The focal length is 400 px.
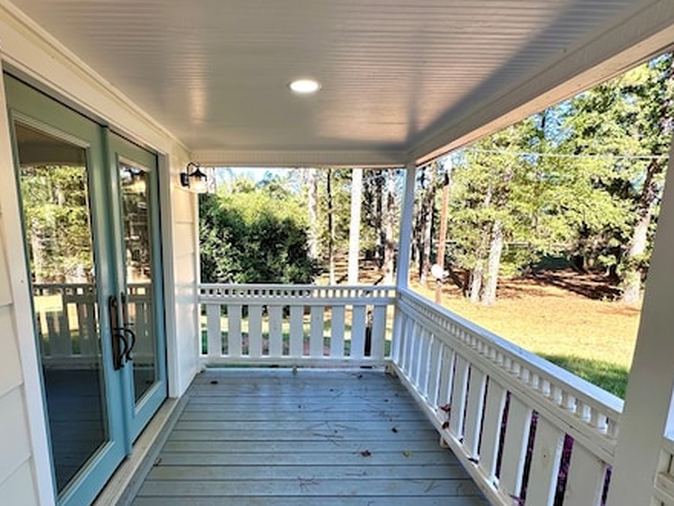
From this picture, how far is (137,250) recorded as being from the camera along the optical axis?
2.60 meters

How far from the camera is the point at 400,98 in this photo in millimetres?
2402

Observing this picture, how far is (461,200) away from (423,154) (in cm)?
584

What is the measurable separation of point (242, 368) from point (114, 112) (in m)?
2.78

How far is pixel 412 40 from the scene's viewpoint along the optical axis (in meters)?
1.66

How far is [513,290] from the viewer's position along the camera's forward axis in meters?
8.93

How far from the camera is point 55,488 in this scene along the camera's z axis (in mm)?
1496

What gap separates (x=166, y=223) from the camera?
3.06 meters

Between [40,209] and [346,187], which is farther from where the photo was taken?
[346,187]

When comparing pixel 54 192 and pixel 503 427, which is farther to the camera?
pixel 503 427

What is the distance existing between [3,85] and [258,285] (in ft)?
9.58

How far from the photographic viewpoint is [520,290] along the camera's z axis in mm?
8855

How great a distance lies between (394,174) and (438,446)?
8.02 meters

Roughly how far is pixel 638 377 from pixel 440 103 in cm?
174

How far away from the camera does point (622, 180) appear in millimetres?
7735

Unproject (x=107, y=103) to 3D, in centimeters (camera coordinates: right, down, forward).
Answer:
(-120, -77, 205)

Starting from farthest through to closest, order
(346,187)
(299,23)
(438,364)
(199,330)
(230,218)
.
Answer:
(346,187), (230,218), (199,330), (438,364), (299,23)

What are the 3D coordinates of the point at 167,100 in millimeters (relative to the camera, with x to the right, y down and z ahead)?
(-995, -870, 2330)

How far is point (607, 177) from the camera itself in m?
7.70

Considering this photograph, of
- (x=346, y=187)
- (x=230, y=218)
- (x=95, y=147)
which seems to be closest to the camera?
(x=95, y=147)

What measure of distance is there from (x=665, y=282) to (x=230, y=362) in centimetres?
362

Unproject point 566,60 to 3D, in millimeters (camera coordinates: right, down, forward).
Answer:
(887, -744, 1831)

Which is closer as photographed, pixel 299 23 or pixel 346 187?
pixel 299 23
